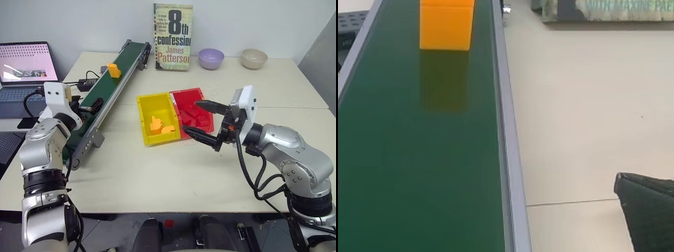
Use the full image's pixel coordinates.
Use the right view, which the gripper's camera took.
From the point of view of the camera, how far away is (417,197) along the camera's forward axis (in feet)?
0.511

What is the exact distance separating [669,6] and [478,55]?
315 millimetres

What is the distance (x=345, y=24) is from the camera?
36.1cm

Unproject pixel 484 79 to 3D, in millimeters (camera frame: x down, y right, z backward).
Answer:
(-26, -13, -235)

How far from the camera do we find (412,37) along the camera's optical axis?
26.7 centimetres

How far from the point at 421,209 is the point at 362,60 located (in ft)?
0.403

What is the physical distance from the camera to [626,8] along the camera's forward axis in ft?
1.566

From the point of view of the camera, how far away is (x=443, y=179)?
0.542 feet

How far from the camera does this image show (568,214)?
10.10 inches

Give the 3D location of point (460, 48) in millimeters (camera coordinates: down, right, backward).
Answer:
(-49, -29, -258)

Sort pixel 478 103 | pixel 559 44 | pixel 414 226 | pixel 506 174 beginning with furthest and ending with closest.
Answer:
1. pixel 559 44
2. pixel 478 103
3. pixel 506 174
4. pixel 414 226

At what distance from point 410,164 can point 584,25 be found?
36.8 cm

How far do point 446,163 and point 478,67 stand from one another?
0.288 feet

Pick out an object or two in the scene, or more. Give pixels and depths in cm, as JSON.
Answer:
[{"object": "block", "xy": [446, 3], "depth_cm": 23.9}]

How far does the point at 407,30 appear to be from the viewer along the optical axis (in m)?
0.274

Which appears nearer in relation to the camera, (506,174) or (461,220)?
(461,220)

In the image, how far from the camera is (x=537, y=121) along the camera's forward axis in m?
0.331

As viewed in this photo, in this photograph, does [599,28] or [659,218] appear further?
[599,28]
